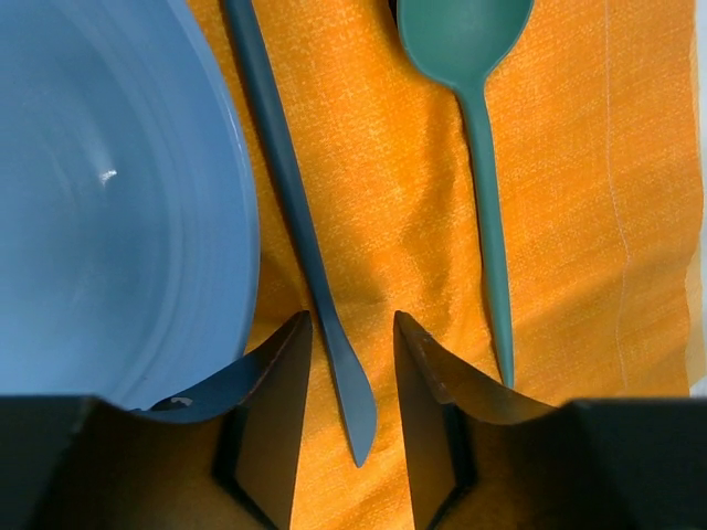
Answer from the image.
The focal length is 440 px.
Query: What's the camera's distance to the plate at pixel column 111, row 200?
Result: 11 cm
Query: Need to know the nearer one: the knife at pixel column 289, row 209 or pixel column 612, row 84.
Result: the knife at pixel column 289, row 209
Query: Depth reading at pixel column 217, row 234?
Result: 11 cm
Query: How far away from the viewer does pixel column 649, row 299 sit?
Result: 21 cm
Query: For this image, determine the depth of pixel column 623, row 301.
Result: 20 cm
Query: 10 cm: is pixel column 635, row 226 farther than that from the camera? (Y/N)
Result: Y
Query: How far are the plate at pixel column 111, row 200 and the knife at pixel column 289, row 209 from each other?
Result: 5 cm
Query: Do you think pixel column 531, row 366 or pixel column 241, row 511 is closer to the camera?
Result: pixel column 241, row 511
